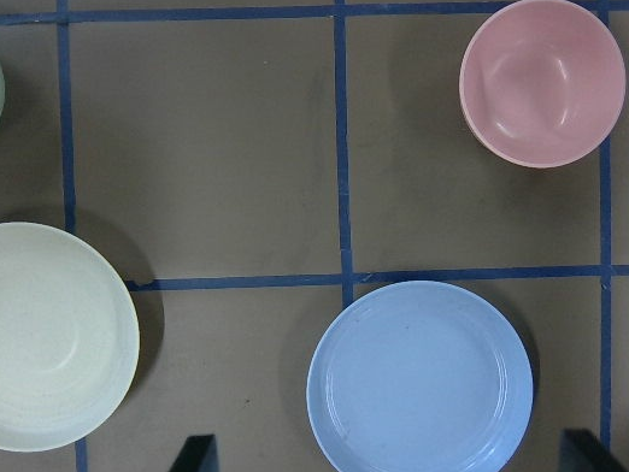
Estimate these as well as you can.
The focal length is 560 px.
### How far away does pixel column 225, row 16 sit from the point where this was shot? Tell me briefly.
Depth: 50 cm.

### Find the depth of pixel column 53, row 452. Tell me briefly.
52 cm, roughly.

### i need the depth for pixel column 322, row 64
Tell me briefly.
50 cm or so.

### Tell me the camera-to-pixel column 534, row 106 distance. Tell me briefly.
49 cm.

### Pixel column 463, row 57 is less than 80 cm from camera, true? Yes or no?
Yes

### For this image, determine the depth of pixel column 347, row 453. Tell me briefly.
Approximately 51 cm.

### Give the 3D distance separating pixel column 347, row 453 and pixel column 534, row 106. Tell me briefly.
roughly 36 cm

